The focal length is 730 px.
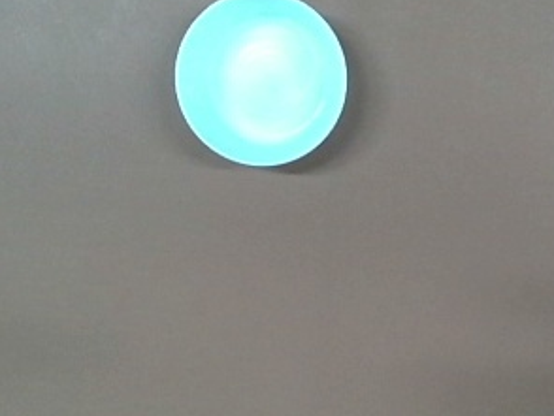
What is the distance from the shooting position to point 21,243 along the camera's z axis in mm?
589

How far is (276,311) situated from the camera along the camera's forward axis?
56.8cm

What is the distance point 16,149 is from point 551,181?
1.331 ft

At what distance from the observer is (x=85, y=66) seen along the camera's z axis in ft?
1.86

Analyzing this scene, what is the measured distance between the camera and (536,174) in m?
0.53

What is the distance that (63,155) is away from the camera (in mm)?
576

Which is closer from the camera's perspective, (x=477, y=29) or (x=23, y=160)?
(x=477, y=29)

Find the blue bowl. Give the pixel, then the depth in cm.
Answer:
(260,81), 54.6 cm

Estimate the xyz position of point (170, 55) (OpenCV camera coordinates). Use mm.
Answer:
(-77, -113, 557)

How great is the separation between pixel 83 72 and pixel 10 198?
0.11m

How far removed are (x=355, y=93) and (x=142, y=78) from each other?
0.521 ft

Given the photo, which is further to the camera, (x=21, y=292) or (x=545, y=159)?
(x=21, y=292)

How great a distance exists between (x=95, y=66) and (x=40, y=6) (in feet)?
0.19

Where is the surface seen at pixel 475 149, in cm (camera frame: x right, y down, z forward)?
(14.9, -4.4, 53.5)

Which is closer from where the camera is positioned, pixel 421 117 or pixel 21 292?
pixel 421 117

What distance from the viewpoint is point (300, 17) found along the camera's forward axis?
20.56 inches

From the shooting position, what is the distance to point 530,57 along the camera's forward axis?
1.712ft

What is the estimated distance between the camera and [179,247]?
573 mm
